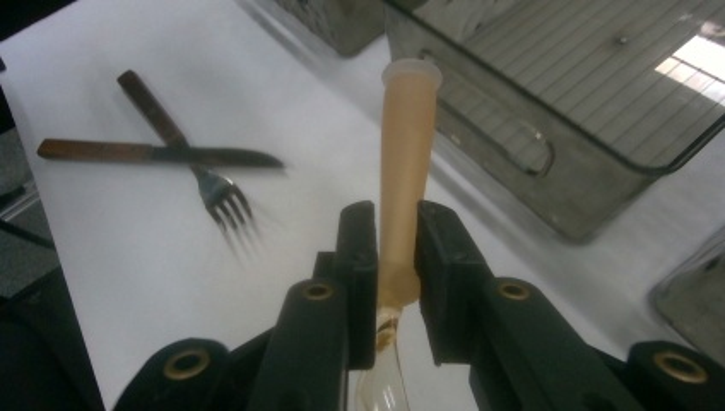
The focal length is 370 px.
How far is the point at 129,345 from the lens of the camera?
21.0 centimetres

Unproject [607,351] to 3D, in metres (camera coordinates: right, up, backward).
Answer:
(0.112, -0.066, -0.168)

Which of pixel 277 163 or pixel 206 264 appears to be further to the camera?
pixel 277 163

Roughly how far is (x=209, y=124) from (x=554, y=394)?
27.8 cm

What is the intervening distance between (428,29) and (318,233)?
0.401ft

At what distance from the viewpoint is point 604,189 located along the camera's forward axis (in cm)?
14.3

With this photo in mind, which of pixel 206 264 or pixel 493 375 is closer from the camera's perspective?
pixel 493 375

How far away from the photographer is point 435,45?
0.17 m

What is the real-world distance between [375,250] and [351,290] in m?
0.01

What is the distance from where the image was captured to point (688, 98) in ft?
0.70

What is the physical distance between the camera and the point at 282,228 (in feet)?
0.74

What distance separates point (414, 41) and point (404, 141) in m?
0.11

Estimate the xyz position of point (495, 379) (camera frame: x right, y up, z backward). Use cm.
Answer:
(2.2, -2.9, -6.2)

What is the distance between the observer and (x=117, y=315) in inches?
8.63

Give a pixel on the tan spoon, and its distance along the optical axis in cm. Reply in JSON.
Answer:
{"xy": [407, 161], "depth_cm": 9.7}

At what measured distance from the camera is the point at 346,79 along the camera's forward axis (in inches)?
10.57

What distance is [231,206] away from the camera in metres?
0.24

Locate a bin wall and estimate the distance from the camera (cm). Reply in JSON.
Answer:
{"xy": [546, 172], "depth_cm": 16.5}

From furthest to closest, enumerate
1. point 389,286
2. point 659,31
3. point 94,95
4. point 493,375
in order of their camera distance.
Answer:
point 94,95 > point 659,31 > point 389,286 > point 493,375
